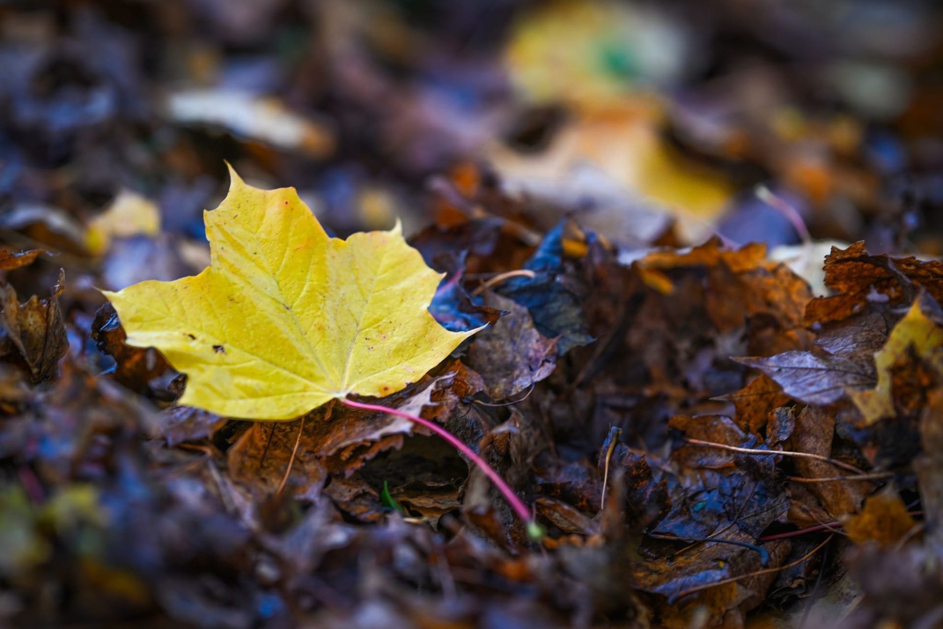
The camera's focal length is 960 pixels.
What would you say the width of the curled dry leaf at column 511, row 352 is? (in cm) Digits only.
3.0
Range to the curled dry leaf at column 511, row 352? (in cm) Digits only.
29.5
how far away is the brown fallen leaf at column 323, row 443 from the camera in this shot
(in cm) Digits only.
26.9
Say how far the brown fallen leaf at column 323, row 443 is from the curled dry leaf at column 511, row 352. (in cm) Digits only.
6.4
